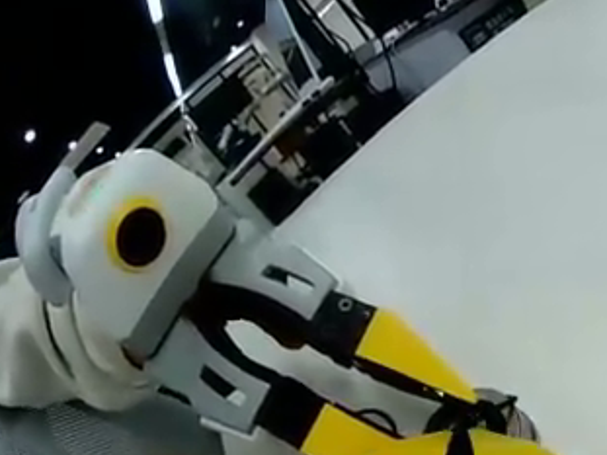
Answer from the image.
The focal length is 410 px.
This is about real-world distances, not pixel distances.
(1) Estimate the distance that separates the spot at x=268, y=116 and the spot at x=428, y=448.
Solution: 4250 mm
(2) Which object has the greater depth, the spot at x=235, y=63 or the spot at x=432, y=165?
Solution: the spot at x=235, y=63
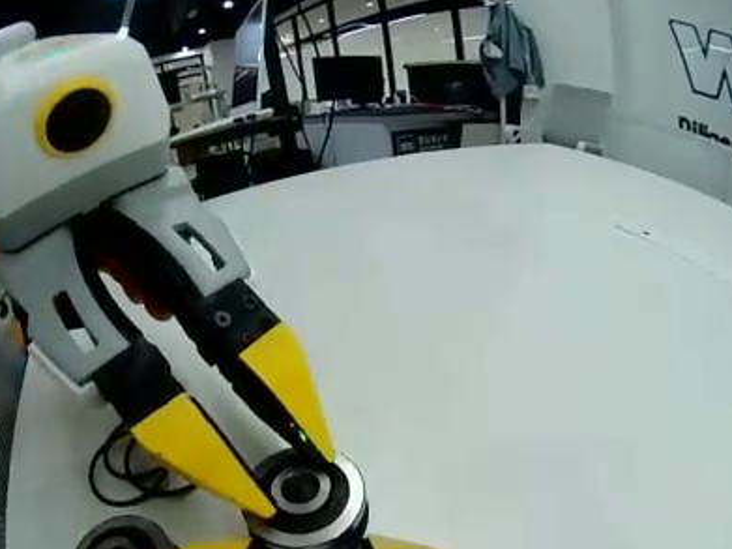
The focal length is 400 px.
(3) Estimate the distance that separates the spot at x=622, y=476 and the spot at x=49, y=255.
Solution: 234 mm
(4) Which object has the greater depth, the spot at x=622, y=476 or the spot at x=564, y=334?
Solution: the spot at x=564, y=334
